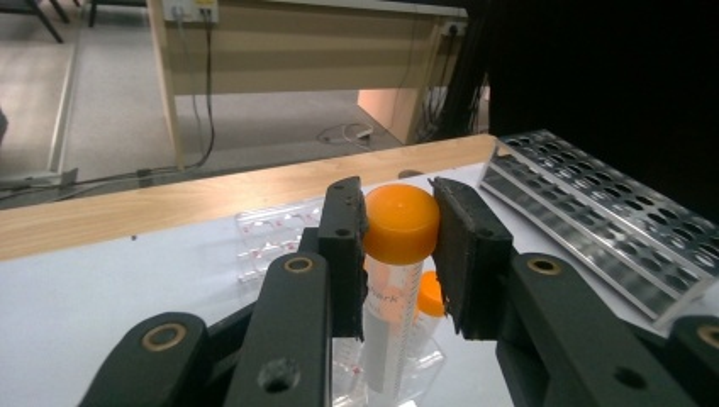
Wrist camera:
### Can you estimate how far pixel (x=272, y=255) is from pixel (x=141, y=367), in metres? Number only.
0.196

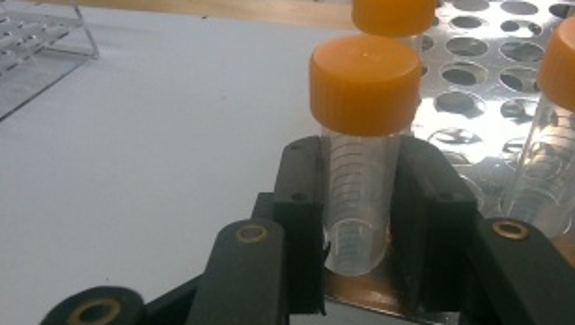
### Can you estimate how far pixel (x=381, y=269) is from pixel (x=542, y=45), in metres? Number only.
0.145

